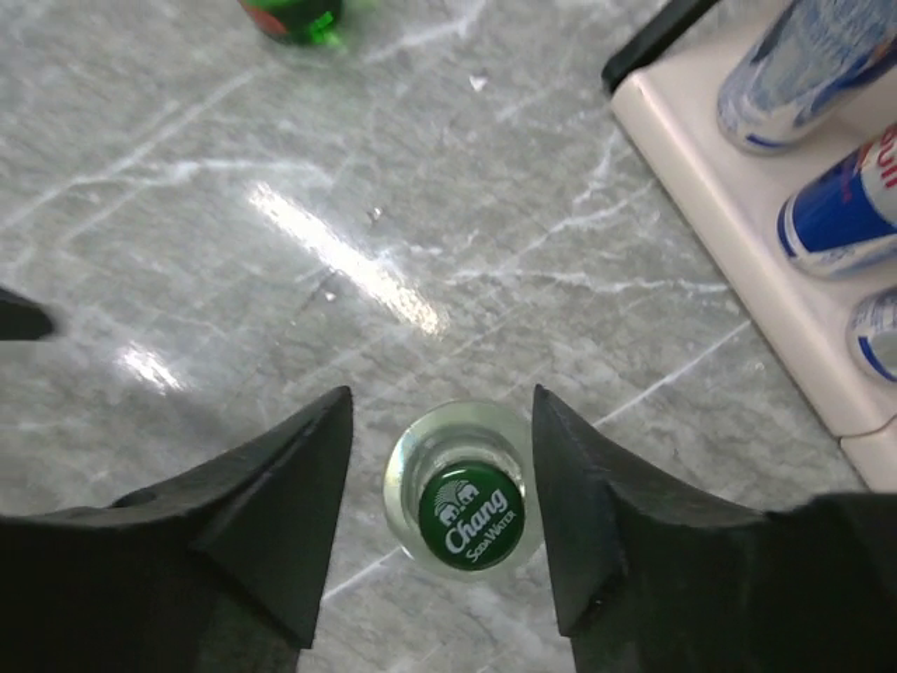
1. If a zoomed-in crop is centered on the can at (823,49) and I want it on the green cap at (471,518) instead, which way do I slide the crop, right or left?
left
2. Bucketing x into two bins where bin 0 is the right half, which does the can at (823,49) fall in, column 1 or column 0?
column 0
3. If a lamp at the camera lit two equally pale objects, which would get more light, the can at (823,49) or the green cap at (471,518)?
the green cap
